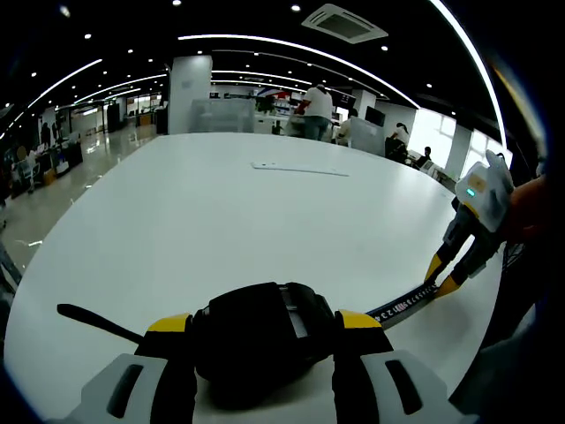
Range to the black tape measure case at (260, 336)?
~6.5 centimeters
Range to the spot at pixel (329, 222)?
~30.2 centimeters
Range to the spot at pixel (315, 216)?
~31.0 centimeters
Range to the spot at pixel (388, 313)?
~16.5 centimeters
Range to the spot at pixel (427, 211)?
~44.8 centimeters
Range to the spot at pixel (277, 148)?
~66.9 centimeters
